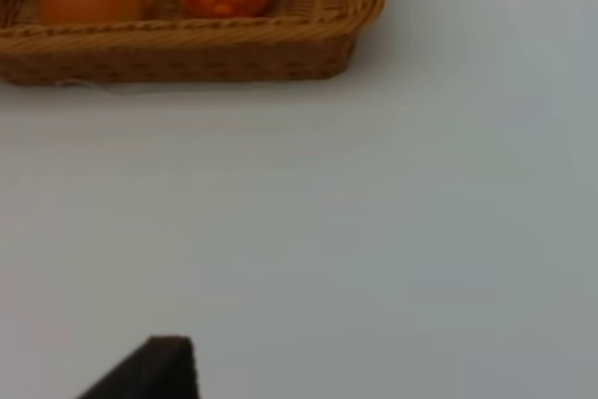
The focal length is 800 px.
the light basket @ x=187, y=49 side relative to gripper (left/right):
Left
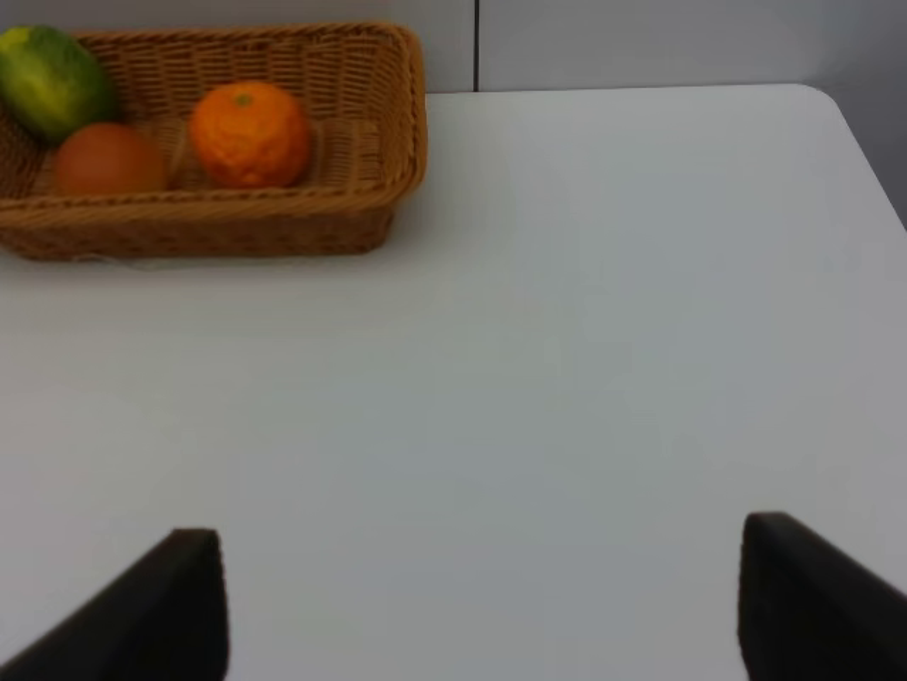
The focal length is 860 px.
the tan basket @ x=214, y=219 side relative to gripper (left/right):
Left
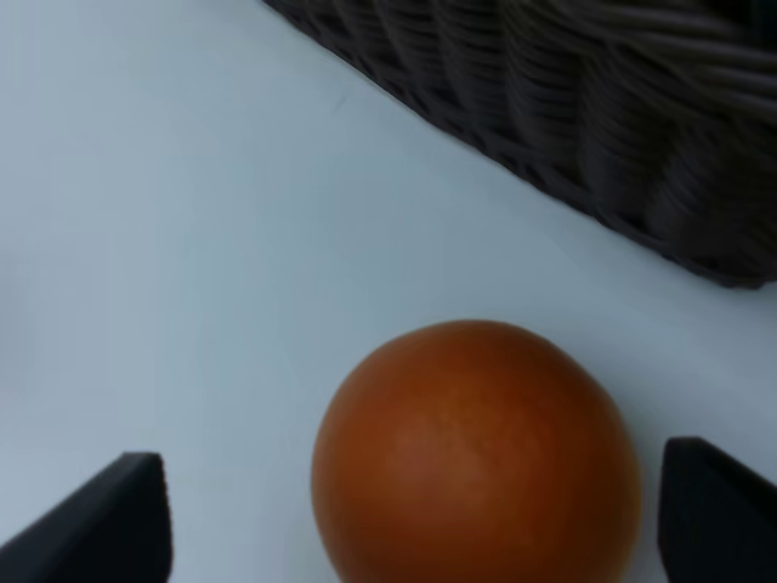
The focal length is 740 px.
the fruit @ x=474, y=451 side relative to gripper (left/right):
Right
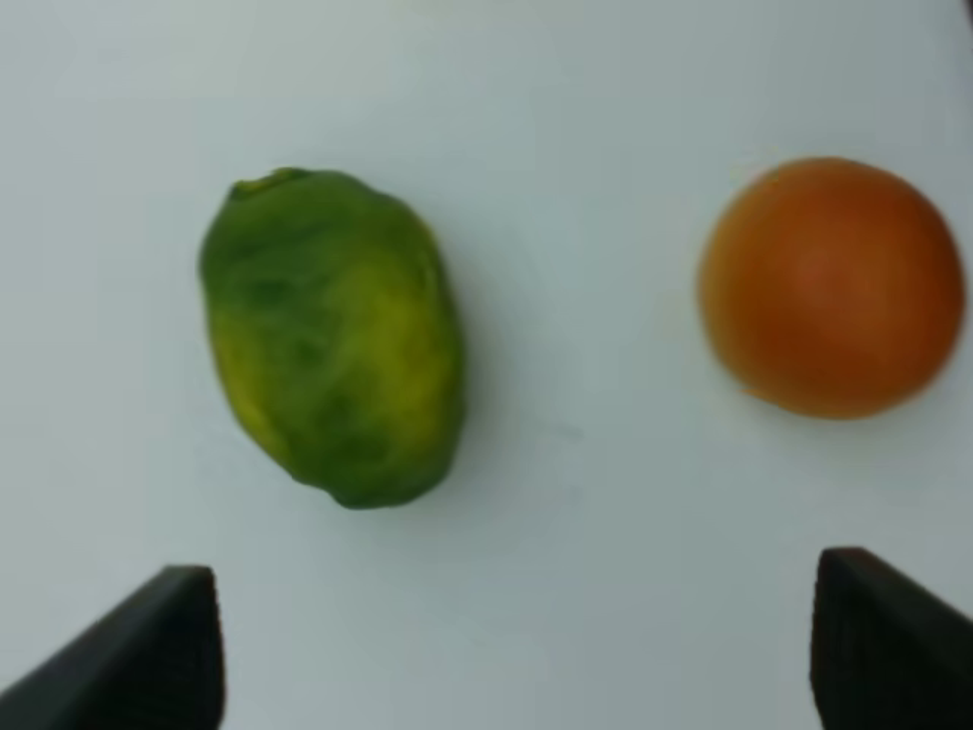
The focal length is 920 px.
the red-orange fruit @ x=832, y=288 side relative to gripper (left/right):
Right
